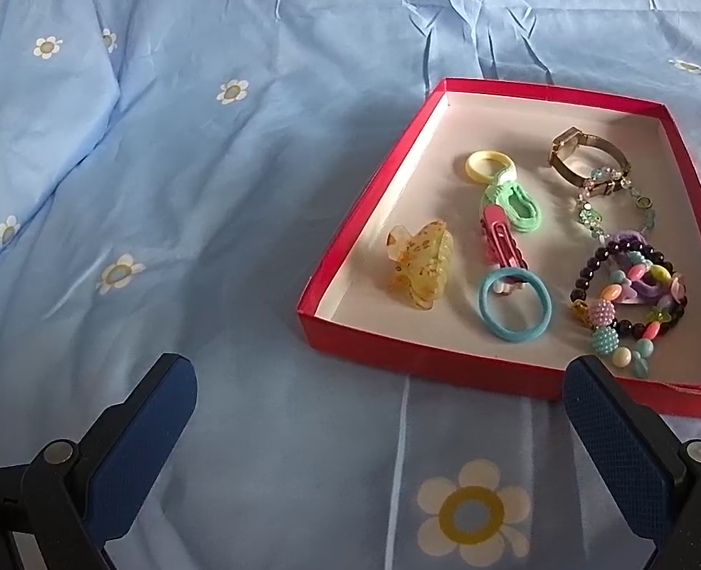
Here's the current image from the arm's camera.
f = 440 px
1. I'd like to know which is nearer the camera: the flower-printed blue bed at (272, 0) or the shallow red cardboard tray at (366, 202). Answer in JSON.
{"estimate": "shallow red cardboard tray"}
2. I'd like to know which is nearer the camera: the point at (195, 66) or the point at (492, 245). Answer in JSON.
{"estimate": "point at (492, 245)"}
3. I'd like to know which is nearer the camera: the point at (243, 457) or the point at (166, 52). Answer in JSON.
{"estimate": "point at (243, 457)"}
4. I'd like to know which is nearer the camera: the point at (406, 113) or the point at (664, 308). Answer in JSON.
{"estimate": "point at (664, 308)"}
5. Give me the depth of the point at (491, 414). In centimeters, please. A rough figure will do. Answer in JSON.
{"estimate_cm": 18}
